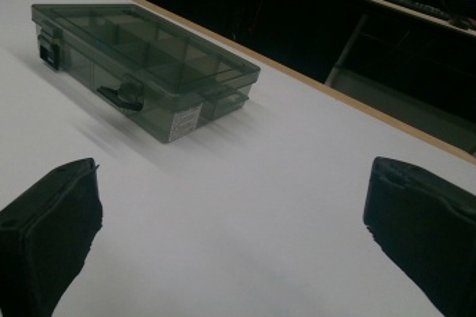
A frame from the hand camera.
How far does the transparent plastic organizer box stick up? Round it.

It stands 2 inches high.

